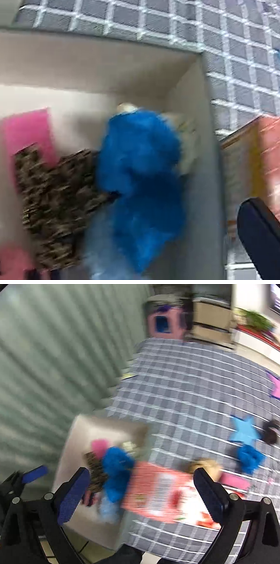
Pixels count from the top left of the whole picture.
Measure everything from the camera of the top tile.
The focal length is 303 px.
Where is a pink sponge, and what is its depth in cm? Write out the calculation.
Pixel: (26, 129)
Opposite edges: (6, 150), (54, 139)
Apparent size = sqrt((54 - 6)^2 + (150 - 139)^2) = 49 px
Physical size ≈ 4.3 cm
Depth = focal length * physical size / apparent size = 303 * 4.3 / 49 = 26.6 cm
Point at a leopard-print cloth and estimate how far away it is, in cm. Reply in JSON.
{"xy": [56, 203], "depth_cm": 22.1}
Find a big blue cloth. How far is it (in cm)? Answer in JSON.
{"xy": [142, 173], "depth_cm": 21.1}
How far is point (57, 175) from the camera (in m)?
0.229
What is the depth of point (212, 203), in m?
0.217
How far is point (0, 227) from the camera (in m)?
0.237
